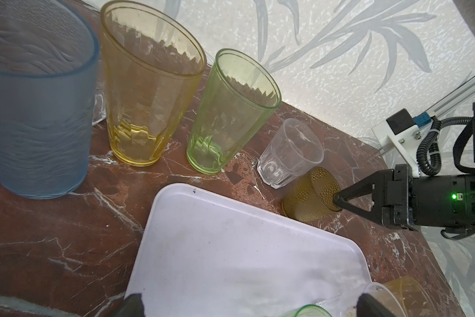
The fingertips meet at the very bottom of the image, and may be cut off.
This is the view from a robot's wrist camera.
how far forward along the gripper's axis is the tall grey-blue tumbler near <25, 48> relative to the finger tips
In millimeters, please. 121
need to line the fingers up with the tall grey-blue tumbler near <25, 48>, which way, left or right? left
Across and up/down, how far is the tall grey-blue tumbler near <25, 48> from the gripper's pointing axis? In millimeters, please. left 168, up 102
